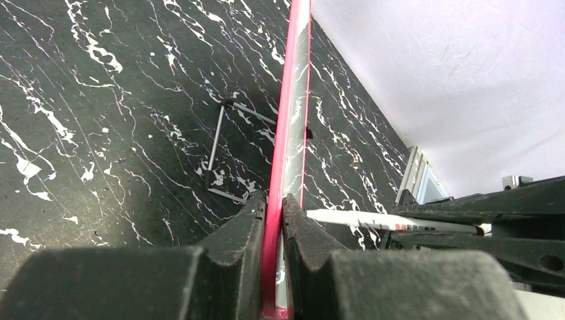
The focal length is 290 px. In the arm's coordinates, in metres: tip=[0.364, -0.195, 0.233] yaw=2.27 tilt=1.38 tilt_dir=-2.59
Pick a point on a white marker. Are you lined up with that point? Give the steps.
White marker: pixel (381, 221)
Spot straight below the gripper: (146, 250)
Gap right in the image ≈ 0.084 m
Gap up in the image ≈ -0.001 m
Image right, in the arm's axes = (cos(yaw), sin(yaw)) = (cos(2.27), sin(2.27)) = (-0.644, 0.765)
Image up, in the arm's axes = (-sin(yaw), cos(yaw)) = (-0.765, -0.644)
Move = gap right × image right + gap up × image up = 0.084 × (-0.644, 0.765) + (-0.001) × (-0.765, -0.644) = (-0.053, 0.065) m
New position = tip + move = (0.364, -0.195) + (-0.053, 0.065) = (0.311, -0.130) m
Distance to move = √((-0.053)² + 0.065²) = 0.084 m
Lined up (within 0.02 m)? 0.084 ≥ 0.02, so no
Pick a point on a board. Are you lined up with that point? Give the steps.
Board: pixel (289, 156)
Spot straight below the gripper: (146, 250)
Gap right in the image ≈ -0.002 m
Gap up in the image ≈ 0.016 m
Image right, in the arm's axes = (cos(yaw), sin(yaw)) = (cos(2.27), sin(2.27)) = (-0.644, 0.765)
Image up, in the arm's axes = (-sin(yaw), cos(yaw)) = (-0.765, -0.644)
Move = gap right × image right + gap up × image up = -0.002 × (-0.644, 0.765) + 0.016 × (-0.765, -0.644) = (-0.011, -0.012) m
New position = tip + move = (0.364, -0.195) + (-0.011, -0.012) = (0.353, -0.207) m
Distance to move = √((-0.011)² + (-0.012)²) = 0.016 m
Lined up (within 0.02 m)? 0.016 < 0.02, so yes
